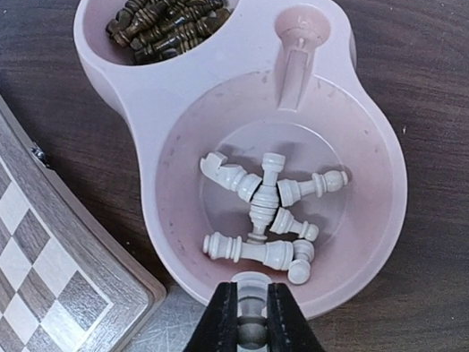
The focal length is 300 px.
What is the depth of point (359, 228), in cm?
15.5
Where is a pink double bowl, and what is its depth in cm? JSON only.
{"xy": [272, 85], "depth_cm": 17.2}
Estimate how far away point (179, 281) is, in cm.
13.3
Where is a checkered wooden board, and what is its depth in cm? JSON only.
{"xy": [33, 291], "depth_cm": 15.8}
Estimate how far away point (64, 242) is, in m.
0.168
